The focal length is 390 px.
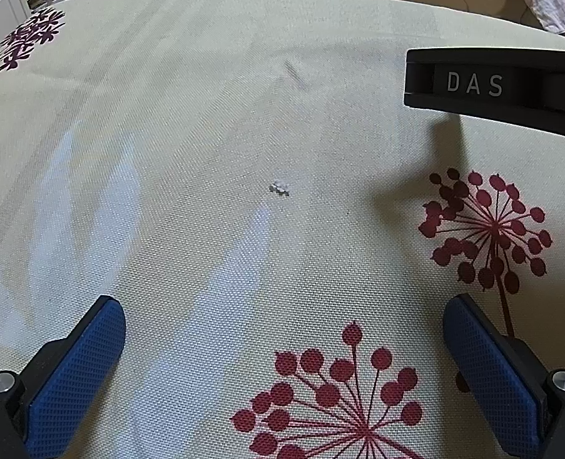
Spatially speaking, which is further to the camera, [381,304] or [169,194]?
[169,194]

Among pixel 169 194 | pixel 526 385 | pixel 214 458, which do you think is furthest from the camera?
pixel 169 194

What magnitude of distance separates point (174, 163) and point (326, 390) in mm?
98

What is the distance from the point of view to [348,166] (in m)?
0.142

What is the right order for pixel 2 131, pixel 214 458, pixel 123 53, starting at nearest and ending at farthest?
pixel 214 458 → pixel 2 131 → pixel 123 53

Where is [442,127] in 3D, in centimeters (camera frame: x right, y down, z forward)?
(6.9, -4.3, 15.2)

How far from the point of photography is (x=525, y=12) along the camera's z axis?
48.5cm

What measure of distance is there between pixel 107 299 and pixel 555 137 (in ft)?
0.655

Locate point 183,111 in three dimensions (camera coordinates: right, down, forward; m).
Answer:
(-0.044, -0.051, 0.159)

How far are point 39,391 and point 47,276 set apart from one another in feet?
0.204

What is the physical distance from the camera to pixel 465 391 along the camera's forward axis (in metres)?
0.098

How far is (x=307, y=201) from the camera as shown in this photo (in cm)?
13.4

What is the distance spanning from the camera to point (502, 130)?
5.97 inches

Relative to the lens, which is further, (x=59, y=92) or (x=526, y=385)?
(x=59, y=92)

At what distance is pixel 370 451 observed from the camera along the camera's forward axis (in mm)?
91

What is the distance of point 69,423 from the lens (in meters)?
0.074

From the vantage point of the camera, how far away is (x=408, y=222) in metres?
0.129

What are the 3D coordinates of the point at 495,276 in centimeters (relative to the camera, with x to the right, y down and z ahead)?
(7.2, 1.7, 11.7)

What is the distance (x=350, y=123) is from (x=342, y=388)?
0.103 m

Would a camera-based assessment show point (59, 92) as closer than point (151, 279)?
No

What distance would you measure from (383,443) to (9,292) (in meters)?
0.133

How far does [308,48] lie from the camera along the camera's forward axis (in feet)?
0.600

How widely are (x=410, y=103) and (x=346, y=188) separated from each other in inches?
1.49
